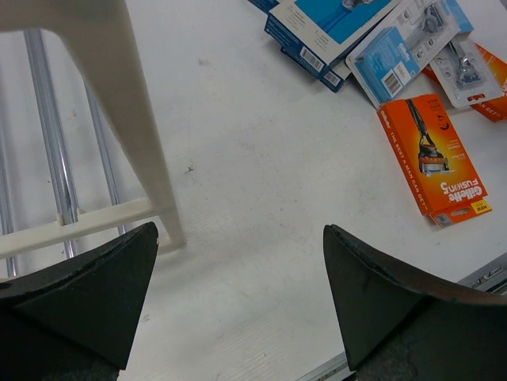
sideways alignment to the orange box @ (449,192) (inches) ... right by 11.2
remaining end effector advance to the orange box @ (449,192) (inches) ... 8.0
